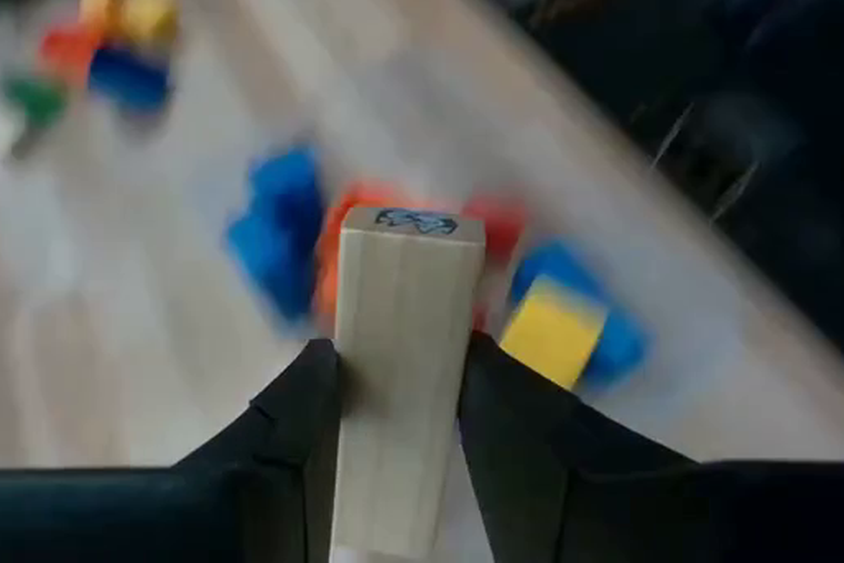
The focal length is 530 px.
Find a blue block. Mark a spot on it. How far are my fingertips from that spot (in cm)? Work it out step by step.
Where the fingertips would meet: at (394, 364), depth ≈ 11.0 cm
Blue block: at (280, 269), depth ≈ 22.7 cm
Ahead = object depth - fingertip depth = 22.7 - 11.0 = 11.7 cm
Right of the fingertips ≈ -3.8 cm
Down from the fingertips ≈ -2.0 cm
Distance = √(ahead² + right² + down²) = √(11.7² + (-3.8)² + (-2.0)²) = 12.5 cm
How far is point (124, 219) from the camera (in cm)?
32.9
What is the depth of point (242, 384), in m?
0.274
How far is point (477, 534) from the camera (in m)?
0.231
